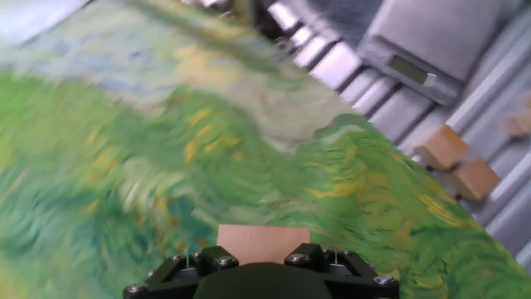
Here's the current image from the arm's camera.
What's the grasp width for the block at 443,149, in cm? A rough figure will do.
4 cm.
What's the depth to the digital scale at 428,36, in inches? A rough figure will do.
16 in.
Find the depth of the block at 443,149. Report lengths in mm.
379 mm.
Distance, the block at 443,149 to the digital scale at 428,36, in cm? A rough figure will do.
12 cm.
